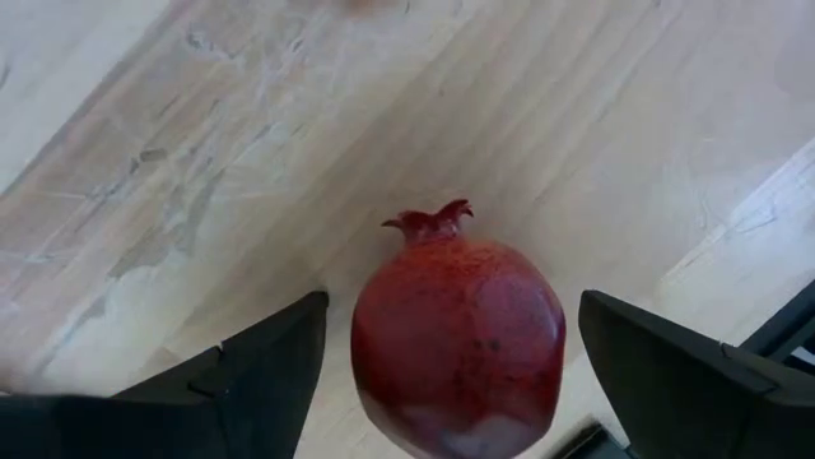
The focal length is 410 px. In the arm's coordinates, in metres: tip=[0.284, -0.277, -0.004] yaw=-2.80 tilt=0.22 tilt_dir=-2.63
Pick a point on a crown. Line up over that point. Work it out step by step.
Crown: pixel (433, 227)
Spot straight below the gripper: (448, 305)
Offset right in the image ≈ -0.007 m
Offset up in the image ≈ 0.025 m
Image right, in the arm's axes = (cos(yaw), sin(yaw)) = (cos(-2.80), sin(-2.80)) = (-0.942, -0.335)
Image up, in the arm's axes = (-sin(yaw), cos(yaw)) = (0.335, -0.942)
Move = offset right × image right + offset up × image up = -0.007 × (-0.942, -0.335) + 0.025 × (0.335, -0.942) = (0.015, -0.021) m
New position = tip + move = (0.284, -0.277) + (0.015, -0.021) = (0.299, -0.298) m
Length of the move = √(0.015² + (-0.021)²) = 0.026 m
Lined up to begin with (within 0.02 m)? 0.026 ≥ 0.02, so no
